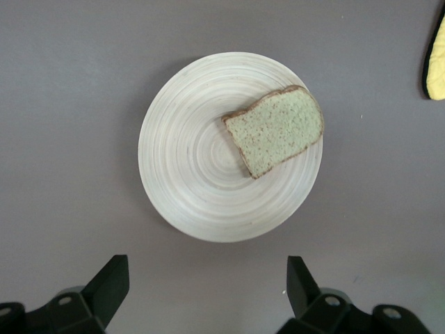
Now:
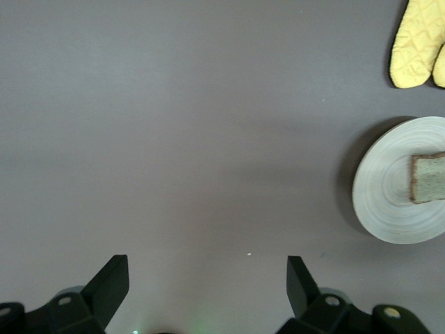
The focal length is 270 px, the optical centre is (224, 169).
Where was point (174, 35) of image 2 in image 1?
[199, 44]
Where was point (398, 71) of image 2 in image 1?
[435, 82]
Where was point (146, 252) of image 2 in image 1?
[167, 311]
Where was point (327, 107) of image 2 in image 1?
[365, 124]
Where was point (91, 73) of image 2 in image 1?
[89, 96]
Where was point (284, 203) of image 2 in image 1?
[320, 231]
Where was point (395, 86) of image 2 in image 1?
[430, 98]
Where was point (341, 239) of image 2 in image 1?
[373, 260]
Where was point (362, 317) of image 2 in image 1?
on the gripper
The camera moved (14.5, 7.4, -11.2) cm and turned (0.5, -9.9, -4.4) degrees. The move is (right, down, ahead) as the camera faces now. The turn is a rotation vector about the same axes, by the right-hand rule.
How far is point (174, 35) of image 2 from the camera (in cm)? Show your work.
Match in image 1: (199, 44)
Lens distortion: small
With the camera's turn undone = (199, 44) rotated by (-0.5, 9.9, 4.4) degrees = (255, 47)
Parallax in x = 255 - 174 = 81 px
Pixels from centre = 255 - 224 = 31 px
Depth = (focal length × move right - pixels from centre × move ahead) / parallax = (270 × 14.5 - 31 × (-11.2)) / 81 = (3915 - (-347.2)) / 81 = 4262.2 / 81 = 52.6 cm
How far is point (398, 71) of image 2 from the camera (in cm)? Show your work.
Match in image 1: (435, 82)
Lens distortion: small
With the camera's turn undone = (435, 82) rotated by (-0.5, 9.9, 4.4) degrees = (530, 91)
Parallax in x = 530 - 398 = 132 px
Pixels from centre = 530 - 224 = 306 px
Depth = (focal length × move right - pixels from centre × move ahead) / parallax = (270 × 14.5 - 306 × (-11.2)) / 132 = (3915 - (-3427.2)) / 132 = 7342.2 / 132 = 55.6 cm
